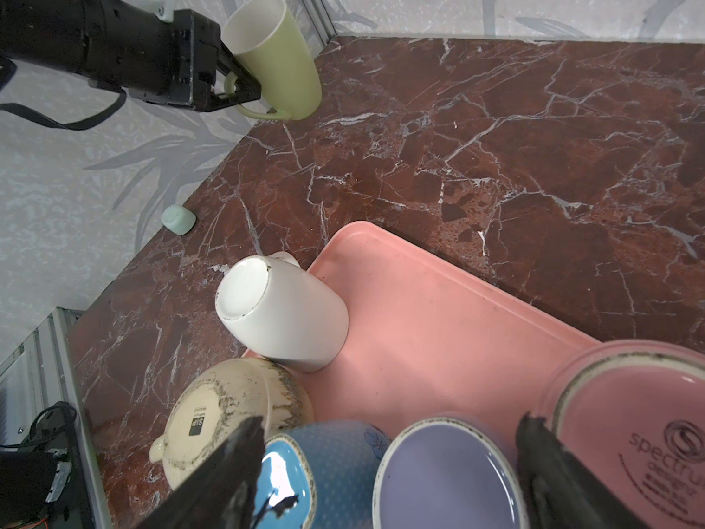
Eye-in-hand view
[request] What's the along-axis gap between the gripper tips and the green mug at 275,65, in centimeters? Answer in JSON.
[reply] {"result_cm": 32.0}
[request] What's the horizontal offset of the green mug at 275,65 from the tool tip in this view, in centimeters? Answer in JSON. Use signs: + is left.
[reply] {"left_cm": 12.4}
